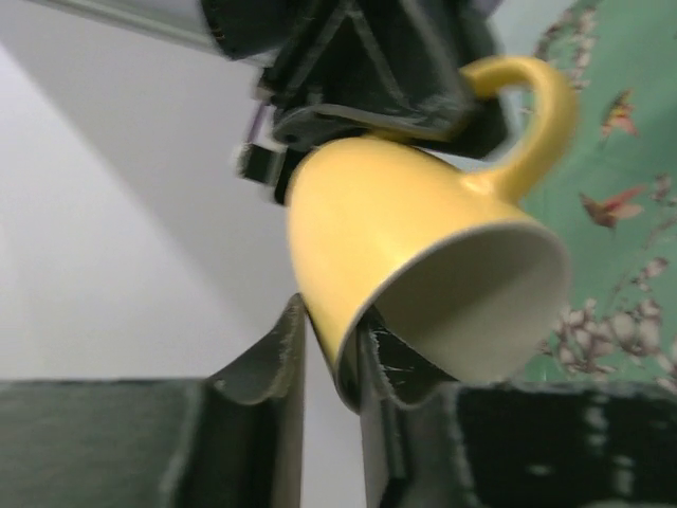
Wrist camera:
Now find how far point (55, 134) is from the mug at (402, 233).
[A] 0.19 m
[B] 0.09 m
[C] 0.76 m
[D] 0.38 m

C

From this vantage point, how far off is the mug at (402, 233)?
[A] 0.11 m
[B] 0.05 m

A

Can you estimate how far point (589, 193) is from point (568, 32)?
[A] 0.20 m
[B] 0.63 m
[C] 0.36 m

A

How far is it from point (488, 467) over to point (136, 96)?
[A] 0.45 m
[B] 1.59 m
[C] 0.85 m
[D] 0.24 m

C

